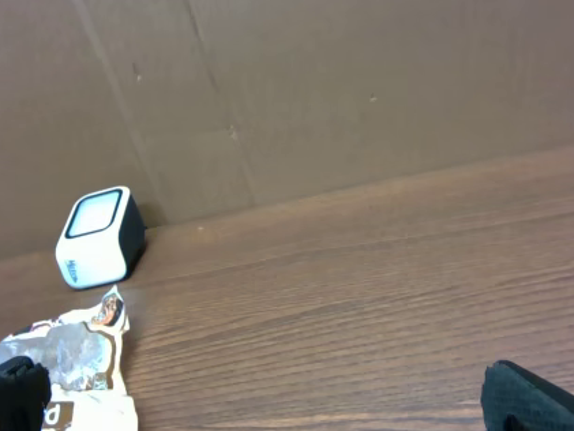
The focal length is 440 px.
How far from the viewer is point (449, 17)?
0.51 metres

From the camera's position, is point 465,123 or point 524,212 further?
point 465,123

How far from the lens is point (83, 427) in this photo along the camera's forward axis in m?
0.30

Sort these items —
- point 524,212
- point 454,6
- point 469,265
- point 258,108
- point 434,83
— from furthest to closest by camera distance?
point 258,108
point 434,83
point 454,6
point 524,212
point 469,265

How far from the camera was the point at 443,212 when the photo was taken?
0.50m

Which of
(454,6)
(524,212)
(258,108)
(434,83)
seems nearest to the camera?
(524,212)

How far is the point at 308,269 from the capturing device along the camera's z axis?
0.47 m

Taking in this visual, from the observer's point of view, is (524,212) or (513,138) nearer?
(524,212)

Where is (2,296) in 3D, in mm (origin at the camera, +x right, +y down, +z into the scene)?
(-410, 117, 617)

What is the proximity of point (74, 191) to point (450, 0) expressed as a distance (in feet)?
1.94

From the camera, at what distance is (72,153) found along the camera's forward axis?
656 millimetres

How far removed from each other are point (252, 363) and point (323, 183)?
0.32 meters

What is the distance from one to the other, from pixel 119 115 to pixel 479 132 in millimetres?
487

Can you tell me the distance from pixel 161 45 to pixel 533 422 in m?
0.59

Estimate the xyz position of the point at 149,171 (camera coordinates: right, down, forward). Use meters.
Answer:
(-0.206, -0.066, 0.654)

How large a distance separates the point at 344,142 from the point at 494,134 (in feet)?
0.62

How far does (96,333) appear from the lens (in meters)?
0.40

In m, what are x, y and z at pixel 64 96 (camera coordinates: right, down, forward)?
(-0.315, -0.169, 0.614)

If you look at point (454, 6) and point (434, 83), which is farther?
point (434, 83)

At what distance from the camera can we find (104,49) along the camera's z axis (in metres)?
0.58

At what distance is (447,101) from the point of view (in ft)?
1.83

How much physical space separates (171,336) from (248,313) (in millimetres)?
80

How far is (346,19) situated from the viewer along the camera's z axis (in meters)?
0.53
